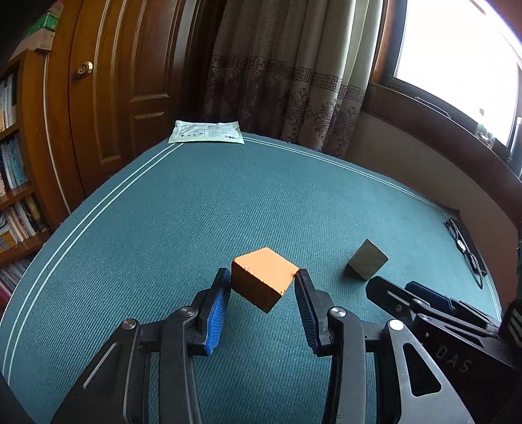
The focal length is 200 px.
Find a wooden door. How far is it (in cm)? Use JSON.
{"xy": [124, 81], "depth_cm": 52.5}
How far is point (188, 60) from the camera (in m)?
0.641
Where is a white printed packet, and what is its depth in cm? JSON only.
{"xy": [206, 132], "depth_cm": 36.6}
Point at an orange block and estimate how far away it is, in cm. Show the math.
Position in the image: (263, 282)
Edges: (235, 257), (285, 292)
Apparent span = √((285 - 235)² + (292 - 257)²) = 61 px
Actual span ≈ 3.0 cm
Depth = focal length × actual span / apparent span = 200 × 3.0 / 61 = 9.8 cm
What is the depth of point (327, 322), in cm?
7.0
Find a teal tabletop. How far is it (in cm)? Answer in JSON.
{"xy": [228, 202], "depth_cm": 23.3}
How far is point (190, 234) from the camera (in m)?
0.187
